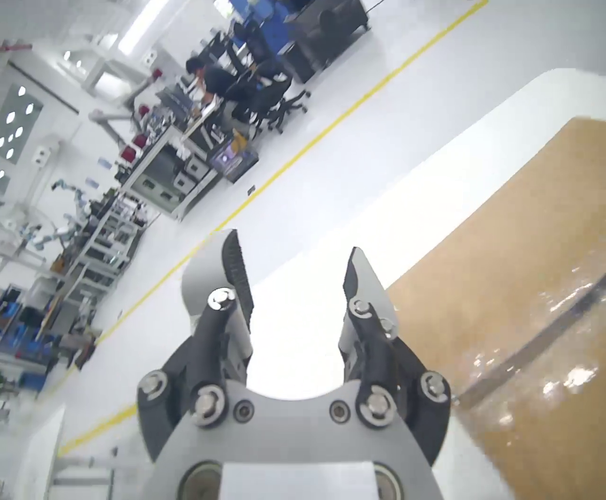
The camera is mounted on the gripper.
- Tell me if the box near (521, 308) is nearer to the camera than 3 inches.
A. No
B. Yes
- A. No
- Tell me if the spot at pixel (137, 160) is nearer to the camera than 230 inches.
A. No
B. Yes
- B. Yes
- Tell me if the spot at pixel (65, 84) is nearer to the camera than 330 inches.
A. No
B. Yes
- B. Yes
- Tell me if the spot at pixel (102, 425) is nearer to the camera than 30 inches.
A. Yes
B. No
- B. No
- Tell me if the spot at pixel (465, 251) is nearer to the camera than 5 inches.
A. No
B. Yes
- A. No
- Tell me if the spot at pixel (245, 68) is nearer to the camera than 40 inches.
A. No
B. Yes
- A. No
